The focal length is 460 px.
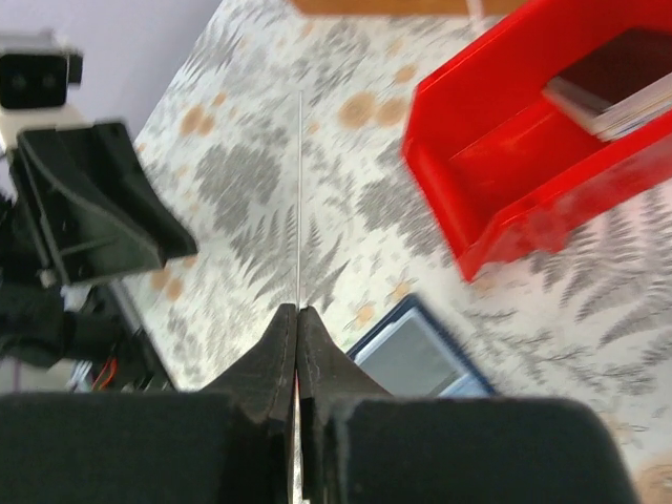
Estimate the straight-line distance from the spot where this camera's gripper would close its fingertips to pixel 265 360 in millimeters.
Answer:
56

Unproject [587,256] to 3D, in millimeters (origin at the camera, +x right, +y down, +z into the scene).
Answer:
(155, 3, 292)

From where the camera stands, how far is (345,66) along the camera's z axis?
0.47m

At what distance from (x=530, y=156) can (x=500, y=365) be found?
14.7 centimetres

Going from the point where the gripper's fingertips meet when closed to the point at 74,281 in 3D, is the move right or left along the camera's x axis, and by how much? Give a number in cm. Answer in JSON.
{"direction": "left", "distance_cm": 14.3}

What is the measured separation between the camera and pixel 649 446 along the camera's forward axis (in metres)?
0.25

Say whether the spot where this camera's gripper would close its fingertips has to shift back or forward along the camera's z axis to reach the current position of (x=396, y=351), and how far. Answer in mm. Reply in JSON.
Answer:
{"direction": "forward", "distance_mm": 181}

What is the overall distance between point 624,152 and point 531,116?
0.12 meters

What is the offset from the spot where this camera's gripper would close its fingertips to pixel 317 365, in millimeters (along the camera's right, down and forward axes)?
(9, 3, -58)

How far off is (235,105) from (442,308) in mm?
376

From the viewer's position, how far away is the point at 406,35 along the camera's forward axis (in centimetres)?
43.3

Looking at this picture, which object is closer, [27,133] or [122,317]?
[27,133]

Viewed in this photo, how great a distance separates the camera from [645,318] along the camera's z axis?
10.48 inches

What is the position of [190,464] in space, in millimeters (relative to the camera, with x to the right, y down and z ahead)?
(-10, 14, 30)

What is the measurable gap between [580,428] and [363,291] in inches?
13.43

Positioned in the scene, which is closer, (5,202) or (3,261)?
(5,202)

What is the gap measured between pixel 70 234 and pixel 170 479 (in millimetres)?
273

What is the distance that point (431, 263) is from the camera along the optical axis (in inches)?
13.75

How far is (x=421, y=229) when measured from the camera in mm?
362

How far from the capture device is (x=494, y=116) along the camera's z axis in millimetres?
338

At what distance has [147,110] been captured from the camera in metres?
0.72

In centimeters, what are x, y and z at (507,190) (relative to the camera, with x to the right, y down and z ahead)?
(12.1, -4.4, 33.2)

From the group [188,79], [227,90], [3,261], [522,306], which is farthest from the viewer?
[188,79]

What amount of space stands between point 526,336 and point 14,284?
39.0 cm

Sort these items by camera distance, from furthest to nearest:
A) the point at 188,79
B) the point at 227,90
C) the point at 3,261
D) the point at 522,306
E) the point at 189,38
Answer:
the point at 189,38, the point at 188,79, the point at 227,90, the point at 3,261, the point at 522,306

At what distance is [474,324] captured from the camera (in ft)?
1.04
